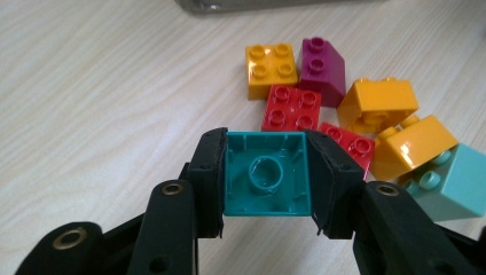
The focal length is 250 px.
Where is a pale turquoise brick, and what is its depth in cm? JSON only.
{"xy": [457, 181], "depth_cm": 11.7}
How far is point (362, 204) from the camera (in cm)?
7.1
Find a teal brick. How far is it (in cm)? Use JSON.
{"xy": [266, 173], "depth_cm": 9.8}
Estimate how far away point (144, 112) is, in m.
0.17
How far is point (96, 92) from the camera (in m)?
0.18
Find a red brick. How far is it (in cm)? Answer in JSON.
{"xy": [291, 108], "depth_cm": 14.9}
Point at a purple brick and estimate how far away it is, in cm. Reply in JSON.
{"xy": [323, 63], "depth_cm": 14.5}
